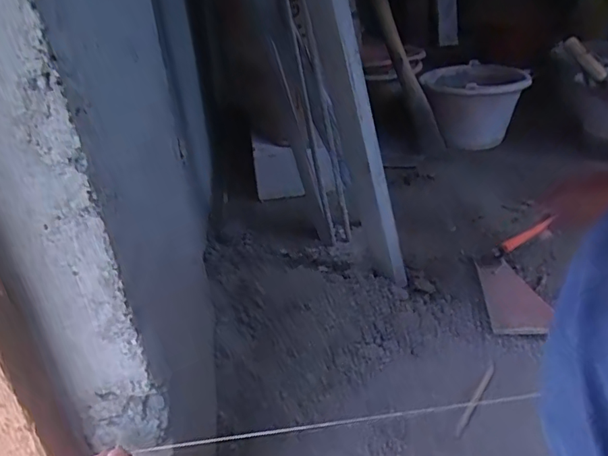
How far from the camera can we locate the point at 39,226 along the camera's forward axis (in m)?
0.278

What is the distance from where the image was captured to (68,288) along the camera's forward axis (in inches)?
11.83

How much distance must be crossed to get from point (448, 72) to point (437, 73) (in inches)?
1.22

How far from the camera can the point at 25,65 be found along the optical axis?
0.238 meters

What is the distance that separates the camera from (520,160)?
118.7 cm

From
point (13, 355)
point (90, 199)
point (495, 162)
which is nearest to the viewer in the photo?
point (90, 199)

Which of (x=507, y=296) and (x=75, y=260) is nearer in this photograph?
(x=75, y=260)

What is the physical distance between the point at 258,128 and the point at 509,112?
24.53 inches

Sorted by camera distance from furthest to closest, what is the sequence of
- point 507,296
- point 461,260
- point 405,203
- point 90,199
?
point 405,203 > point 461,260 > point 507,296 > point 90,199

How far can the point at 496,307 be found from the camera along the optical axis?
73.6cm

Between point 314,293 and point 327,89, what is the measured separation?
12.00 inches

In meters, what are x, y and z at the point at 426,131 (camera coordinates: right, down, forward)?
(0.290, -0.230, 1.213)

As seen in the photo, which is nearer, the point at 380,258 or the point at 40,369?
the point at 40,369

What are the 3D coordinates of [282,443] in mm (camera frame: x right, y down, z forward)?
(-24, 242, 574)

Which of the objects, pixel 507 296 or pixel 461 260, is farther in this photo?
pixel 461 260

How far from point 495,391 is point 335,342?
20.3cm

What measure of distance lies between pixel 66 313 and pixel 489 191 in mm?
972

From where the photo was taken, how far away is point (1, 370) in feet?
0.923

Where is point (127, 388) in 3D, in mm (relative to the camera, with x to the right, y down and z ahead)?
(-119, 108, 345)

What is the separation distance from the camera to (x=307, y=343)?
26.15 inches

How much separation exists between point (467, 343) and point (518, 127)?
745 mm

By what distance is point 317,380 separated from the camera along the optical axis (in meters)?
0.634

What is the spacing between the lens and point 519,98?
1242 millimetres
